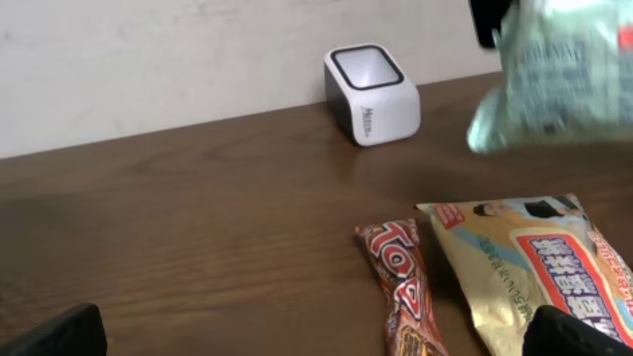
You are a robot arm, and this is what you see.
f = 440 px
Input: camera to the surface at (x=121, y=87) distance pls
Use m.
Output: Depth: 0.562 m.
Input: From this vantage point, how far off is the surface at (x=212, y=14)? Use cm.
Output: I'd say 55.1 cm.
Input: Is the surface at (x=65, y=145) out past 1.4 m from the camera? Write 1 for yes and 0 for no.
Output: 0
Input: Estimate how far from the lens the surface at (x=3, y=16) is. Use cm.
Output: 48.8 cm, roughly.
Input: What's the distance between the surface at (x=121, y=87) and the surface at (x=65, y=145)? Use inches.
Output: 4.4 in
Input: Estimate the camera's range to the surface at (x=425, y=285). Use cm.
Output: The depth is 29.9 cm.
